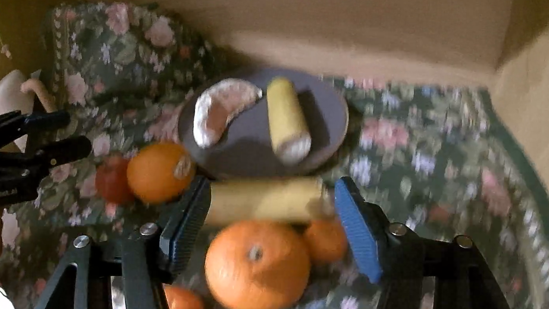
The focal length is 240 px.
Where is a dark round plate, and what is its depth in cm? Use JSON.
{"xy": [244, 153], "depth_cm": 24.4}
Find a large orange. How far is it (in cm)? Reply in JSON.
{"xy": [257, 264], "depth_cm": 11.7}
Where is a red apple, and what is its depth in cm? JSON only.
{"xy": [111, 181], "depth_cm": 18.3}
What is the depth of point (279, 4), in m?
0.309
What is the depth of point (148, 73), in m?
0.301
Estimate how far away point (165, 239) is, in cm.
6.7
